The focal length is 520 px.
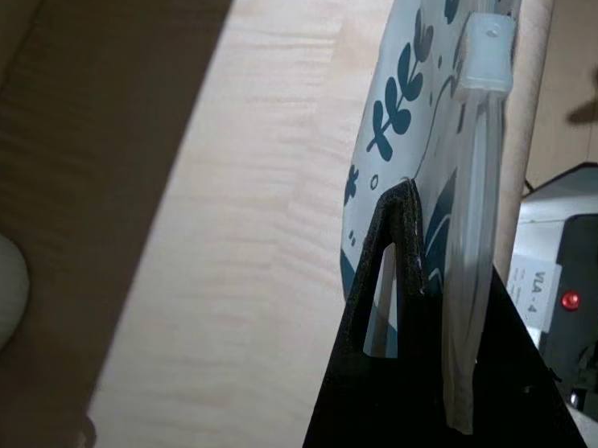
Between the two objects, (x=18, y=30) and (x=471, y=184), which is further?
(x=18, y=30)

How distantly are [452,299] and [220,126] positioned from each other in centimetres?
28.7

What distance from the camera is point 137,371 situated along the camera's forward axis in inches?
12.29

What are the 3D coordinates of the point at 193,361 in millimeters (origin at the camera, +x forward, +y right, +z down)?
(305, -57, 77)

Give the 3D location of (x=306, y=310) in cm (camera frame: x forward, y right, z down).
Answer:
(29.5, 0.6, 4.8)

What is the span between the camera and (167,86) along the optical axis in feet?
1.19

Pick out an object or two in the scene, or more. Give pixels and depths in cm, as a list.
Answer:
- bag (420, 57): 12.3 cm

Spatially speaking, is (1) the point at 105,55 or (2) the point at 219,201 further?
(1) the point at 105,55

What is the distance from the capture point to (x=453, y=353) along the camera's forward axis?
70 millimetres

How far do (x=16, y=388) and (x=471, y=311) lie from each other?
330 millimetres

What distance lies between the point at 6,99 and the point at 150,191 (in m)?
0.14

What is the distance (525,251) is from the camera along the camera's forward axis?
0.78 meters

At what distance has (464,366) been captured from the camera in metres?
0.07

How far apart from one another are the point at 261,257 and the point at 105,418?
12.4 centimetres

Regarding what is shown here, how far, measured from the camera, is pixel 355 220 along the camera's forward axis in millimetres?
156

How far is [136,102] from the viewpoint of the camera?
0.36 metres

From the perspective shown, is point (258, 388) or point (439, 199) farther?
point (258, 388)

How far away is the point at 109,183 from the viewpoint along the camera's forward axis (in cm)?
35.3
